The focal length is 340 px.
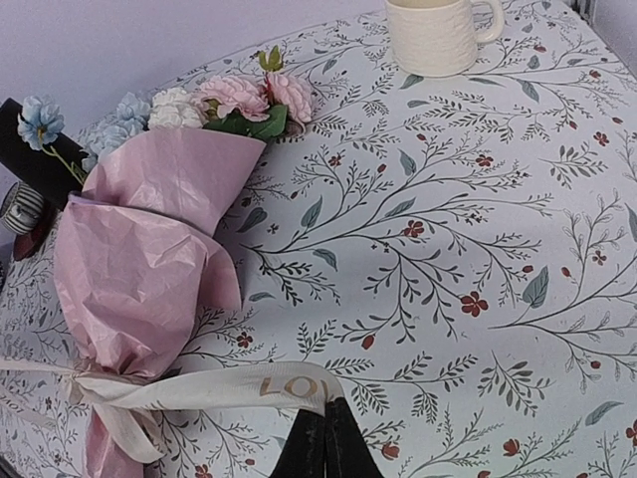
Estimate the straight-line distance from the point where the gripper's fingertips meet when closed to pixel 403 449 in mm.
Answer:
140

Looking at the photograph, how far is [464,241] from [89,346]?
0.302 metres

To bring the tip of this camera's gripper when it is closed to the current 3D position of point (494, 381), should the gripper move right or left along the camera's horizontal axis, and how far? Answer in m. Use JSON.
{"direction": "right", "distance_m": 0.113}

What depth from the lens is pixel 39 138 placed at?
0.275 metres

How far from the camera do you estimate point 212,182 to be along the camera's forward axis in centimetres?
25.2

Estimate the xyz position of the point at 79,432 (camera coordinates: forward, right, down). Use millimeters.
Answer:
(273, -275, 223)

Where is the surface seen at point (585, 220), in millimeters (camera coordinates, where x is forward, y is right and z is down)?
(210, 209, -13)

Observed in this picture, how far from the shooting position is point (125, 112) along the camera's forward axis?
0.318 metres

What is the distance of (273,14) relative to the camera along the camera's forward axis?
448 mm

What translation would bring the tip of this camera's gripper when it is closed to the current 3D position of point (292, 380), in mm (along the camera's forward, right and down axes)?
(2, -10, -9)

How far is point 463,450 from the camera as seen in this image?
175 mm

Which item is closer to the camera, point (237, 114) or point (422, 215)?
point (422, 215)

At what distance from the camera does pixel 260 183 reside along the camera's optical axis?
33.8 centimetres

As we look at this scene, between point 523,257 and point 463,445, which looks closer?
point 463,445

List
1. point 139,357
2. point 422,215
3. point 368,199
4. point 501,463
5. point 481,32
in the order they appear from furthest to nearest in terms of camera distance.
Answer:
point 481,32 > point 368,199 > point 422,215 > point 139,357 > point 501,463

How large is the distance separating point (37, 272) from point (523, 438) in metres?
0.685

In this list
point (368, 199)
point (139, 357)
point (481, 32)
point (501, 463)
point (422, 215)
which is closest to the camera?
point (501, 463)

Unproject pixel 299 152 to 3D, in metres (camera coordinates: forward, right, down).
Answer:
(0.339, -0.022, -0.085)

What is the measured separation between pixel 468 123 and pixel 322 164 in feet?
0.478

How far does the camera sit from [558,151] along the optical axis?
0.242 metres

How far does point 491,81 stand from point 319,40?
0.844 feet

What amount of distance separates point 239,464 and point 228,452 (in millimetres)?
14

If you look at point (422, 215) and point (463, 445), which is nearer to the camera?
point (463, 445)

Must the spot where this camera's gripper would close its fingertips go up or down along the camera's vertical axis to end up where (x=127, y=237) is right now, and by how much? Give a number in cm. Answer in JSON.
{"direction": "up", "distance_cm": 5.2}

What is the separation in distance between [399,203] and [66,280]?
0.903 ft

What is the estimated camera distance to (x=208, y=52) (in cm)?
50.7

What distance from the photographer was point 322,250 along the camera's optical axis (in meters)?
0.278
